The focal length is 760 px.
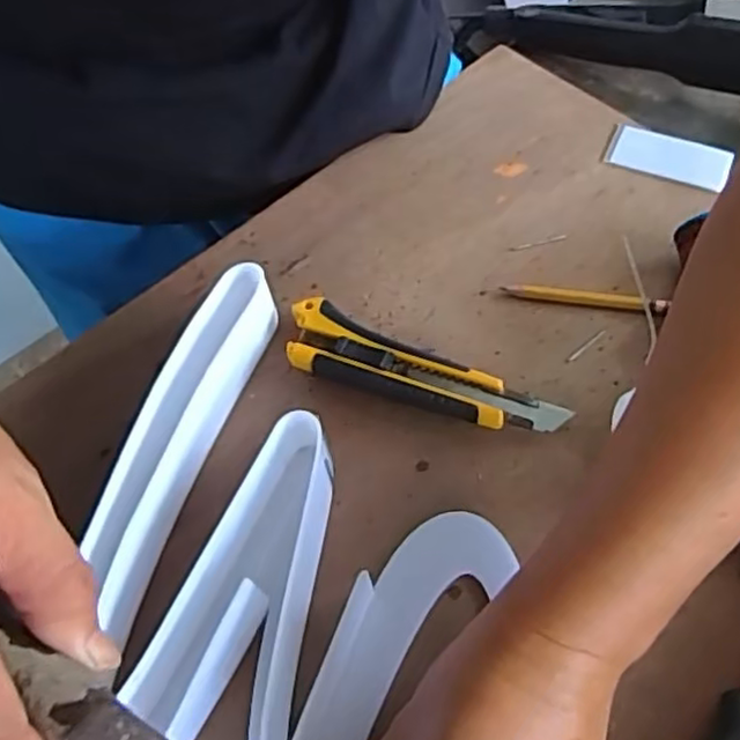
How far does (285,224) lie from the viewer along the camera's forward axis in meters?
0.498

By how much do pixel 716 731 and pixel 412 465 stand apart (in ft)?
0.615

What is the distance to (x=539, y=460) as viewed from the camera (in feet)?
1.286

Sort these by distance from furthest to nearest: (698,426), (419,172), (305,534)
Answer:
(419,172), (305,534), (698,426)

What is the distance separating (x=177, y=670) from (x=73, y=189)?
0.328m

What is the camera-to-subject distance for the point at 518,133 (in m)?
0.517

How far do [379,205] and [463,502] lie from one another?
0.213m

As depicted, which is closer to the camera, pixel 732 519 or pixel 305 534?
pixel 732 519

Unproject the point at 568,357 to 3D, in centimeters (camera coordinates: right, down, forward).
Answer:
(11.5, -0.7, 42.1)

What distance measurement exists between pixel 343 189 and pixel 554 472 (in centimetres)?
24.0

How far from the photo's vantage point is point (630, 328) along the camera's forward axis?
0.422 meters

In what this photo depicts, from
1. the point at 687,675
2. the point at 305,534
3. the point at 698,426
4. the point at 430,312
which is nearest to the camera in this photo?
the point at 698,426

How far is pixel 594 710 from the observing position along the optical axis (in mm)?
273

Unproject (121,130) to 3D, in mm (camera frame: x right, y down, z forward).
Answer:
(-143, -143, 470)

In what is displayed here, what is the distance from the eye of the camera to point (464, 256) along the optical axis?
467 mm

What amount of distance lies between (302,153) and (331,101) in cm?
3.8

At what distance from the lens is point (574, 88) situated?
54.0 cm

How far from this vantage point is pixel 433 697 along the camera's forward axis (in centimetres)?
28.2

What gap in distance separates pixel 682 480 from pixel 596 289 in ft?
0.740

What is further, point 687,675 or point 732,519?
point 687,675

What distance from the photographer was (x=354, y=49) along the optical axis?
1.506ft

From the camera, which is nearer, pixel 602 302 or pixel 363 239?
pixel 602 302

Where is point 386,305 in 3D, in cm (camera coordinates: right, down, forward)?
(1.3, -3.9, 45.8)
